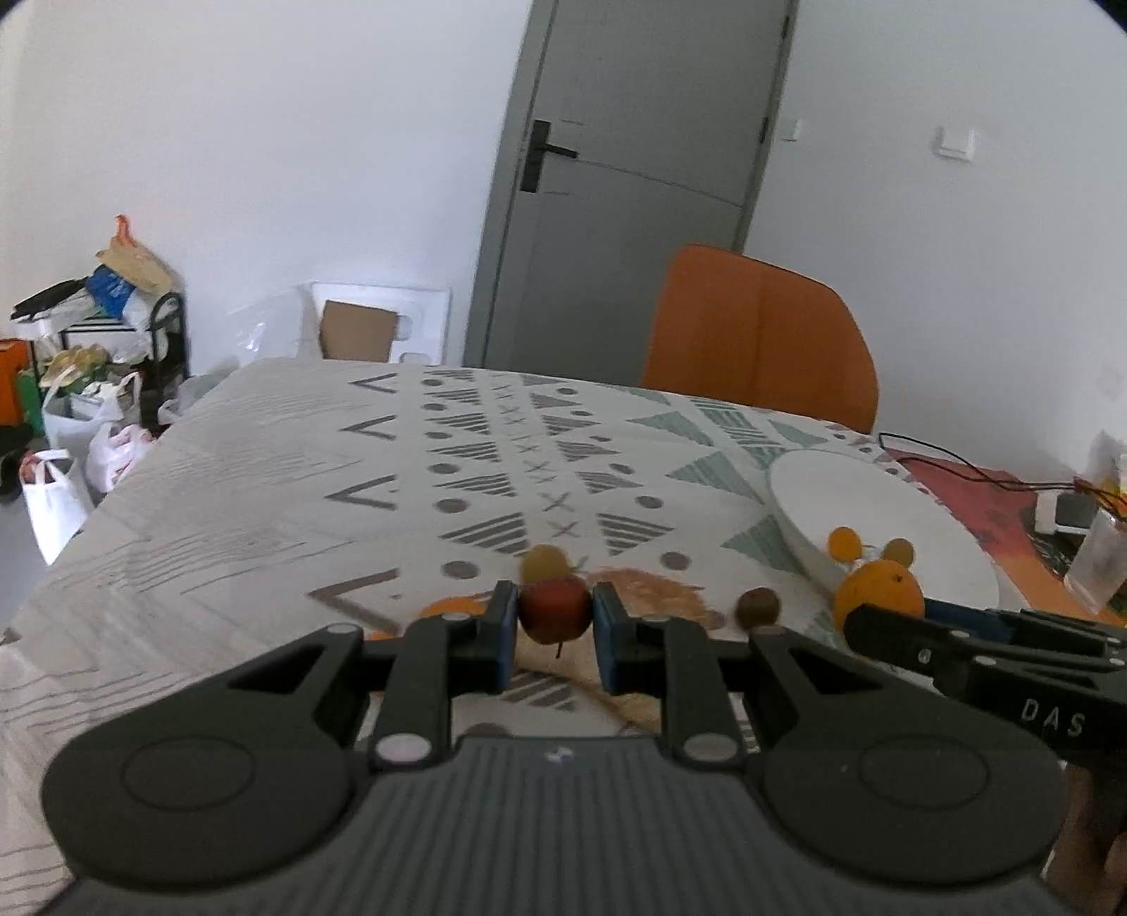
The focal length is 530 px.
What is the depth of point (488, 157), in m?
1.366
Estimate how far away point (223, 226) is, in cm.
127.3
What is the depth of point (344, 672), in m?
0.080
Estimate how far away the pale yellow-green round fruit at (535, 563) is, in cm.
24.9
